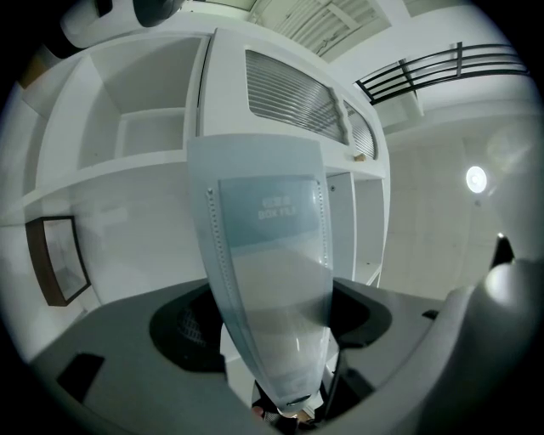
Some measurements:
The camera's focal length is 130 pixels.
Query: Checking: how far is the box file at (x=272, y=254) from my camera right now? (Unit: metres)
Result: 0.076
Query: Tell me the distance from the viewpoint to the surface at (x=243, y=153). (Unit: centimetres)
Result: 6.9
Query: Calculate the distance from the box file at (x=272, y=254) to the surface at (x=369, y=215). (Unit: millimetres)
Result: 605
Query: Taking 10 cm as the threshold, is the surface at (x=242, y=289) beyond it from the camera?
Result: No
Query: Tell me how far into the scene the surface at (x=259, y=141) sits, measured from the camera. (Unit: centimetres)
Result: 7.2
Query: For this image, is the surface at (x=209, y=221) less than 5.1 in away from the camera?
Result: Yes
